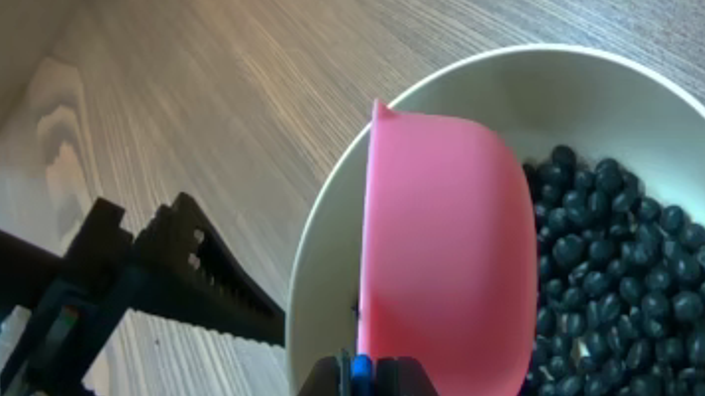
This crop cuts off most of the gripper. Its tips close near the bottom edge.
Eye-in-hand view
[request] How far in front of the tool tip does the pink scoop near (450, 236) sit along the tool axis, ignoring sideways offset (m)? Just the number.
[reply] 0.033
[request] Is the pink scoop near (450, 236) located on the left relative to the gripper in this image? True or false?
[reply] false
